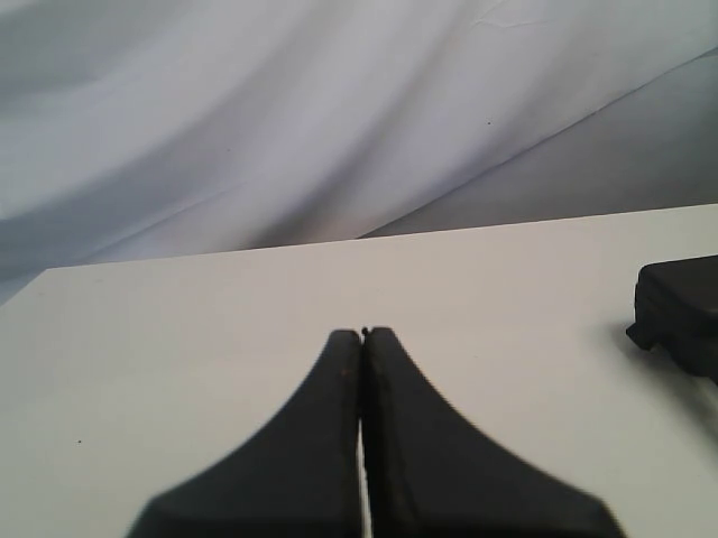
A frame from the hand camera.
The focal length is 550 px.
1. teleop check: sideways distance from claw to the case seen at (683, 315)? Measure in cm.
Right by 23.2 cm
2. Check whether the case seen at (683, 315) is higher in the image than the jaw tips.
Yes
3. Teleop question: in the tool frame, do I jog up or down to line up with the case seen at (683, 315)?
Down
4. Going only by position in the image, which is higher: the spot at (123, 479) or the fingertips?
The fingertips
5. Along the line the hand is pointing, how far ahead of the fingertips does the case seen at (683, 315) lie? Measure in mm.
255 mm
